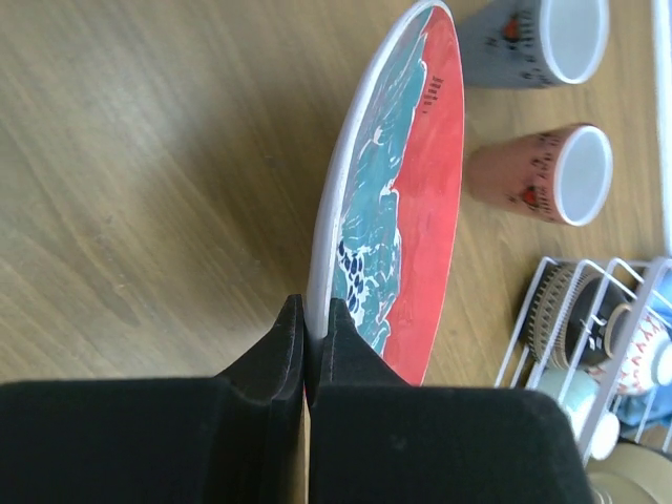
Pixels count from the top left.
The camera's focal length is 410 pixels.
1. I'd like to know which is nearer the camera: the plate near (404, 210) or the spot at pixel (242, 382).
the spot at pixel (242, 382)
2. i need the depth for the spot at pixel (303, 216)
approx. 27 centimetres
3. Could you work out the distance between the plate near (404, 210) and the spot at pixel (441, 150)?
approx. 5 centimetres
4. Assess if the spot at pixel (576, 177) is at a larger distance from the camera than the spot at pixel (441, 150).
yes
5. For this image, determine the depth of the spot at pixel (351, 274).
approx. 17 centimetres
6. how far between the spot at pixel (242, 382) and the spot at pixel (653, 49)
approx. 61 centimetres
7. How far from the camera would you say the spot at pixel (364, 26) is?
approx. 27 centimetres
